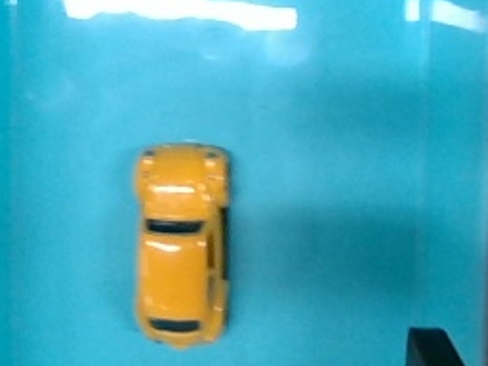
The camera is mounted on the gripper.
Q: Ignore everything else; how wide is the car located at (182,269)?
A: ~4.4cm
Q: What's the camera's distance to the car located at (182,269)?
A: ~36.1cm
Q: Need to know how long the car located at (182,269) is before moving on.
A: ~10.4cm
